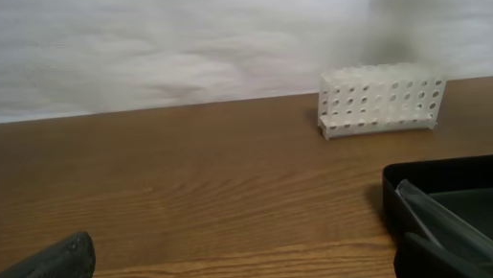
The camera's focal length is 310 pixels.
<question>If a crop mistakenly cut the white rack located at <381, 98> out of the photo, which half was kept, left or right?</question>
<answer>left</answer>
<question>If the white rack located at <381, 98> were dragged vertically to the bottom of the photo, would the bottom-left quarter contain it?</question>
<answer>no</answer>
